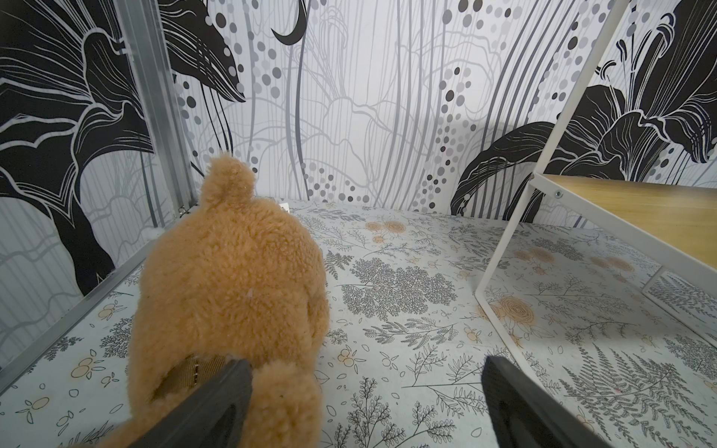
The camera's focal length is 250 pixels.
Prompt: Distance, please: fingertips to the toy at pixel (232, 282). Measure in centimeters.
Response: Around 9.6 centimeters to the toy at pixel (232, 282).

